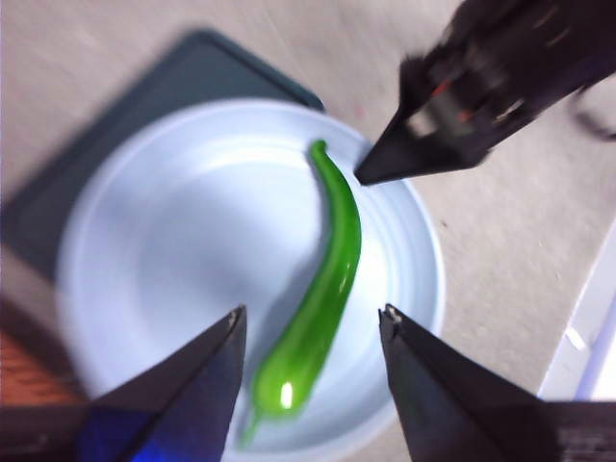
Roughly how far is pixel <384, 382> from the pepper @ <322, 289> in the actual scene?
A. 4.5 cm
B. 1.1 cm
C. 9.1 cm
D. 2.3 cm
C. 9.1 cm
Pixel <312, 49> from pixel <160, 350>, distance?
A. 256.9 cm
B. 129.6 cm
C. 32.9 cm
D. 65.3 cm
C. 32.9 cm
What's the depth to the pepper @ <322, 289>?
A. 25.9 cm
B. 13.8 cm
A. 25.9 cm
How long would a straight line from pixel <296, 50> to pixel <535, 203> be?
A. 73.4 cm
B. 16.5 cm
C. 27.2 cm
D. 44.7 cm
C. 27.2 cm
